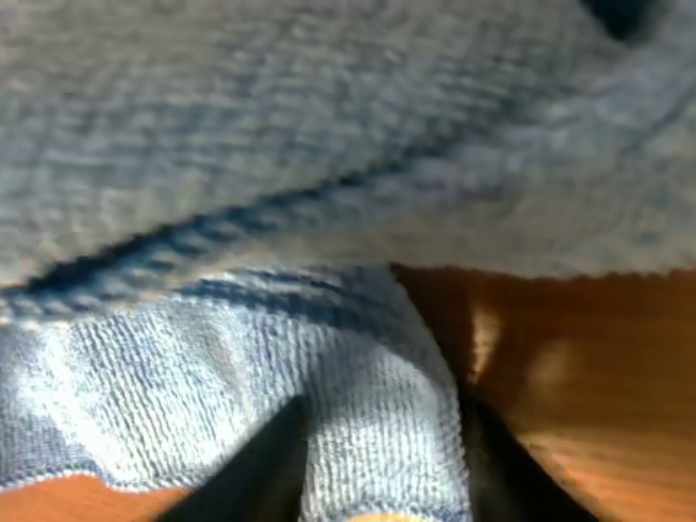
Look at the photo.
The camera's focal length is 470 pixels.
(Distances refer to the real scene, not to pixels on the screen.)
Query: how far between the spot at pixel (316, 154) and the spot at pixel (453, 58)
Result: about 2 centimeters
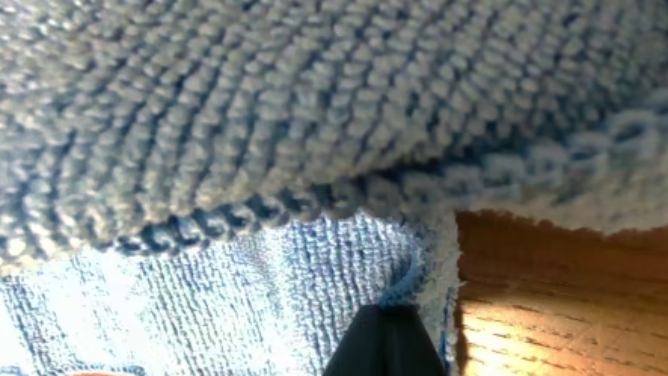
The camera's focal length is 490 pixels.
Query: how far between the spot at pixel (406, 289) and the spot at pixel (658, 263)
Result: about 4 centimeters
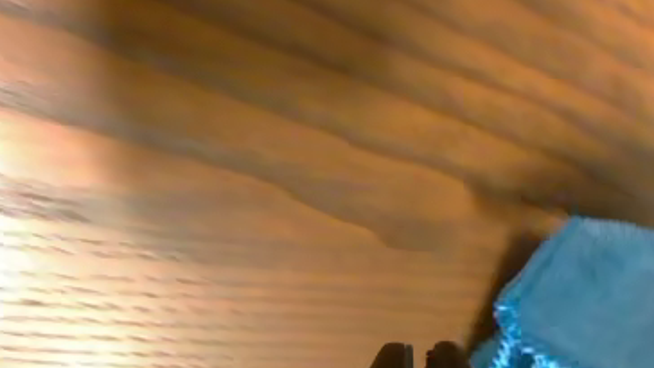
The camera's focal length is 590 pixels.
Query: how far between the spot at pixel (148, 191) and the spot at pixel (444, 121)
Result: about 7 centimeters
